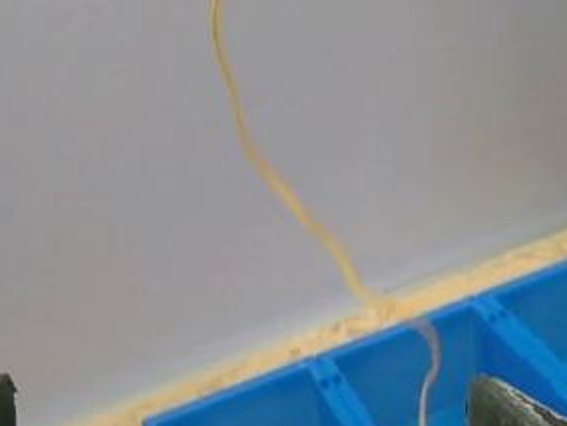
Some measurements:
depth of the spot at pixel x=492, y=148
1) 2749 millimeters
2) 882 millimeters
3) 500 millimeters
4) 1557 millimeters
2

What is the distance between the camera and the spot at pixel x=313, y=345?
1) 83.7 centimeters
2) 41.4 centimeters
1

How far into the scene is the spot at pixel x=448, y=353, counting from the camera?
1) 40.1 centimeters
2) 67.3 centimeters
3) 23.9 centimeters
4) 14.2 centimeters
2

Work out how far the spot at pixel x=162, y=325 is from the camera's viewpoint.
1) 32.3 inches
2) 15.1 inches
1

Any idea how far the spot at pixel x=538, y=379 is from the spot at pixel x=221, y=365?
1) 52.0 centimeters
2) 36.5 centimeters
2

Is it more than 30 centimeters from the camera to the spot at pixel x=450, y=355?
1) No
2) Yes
2

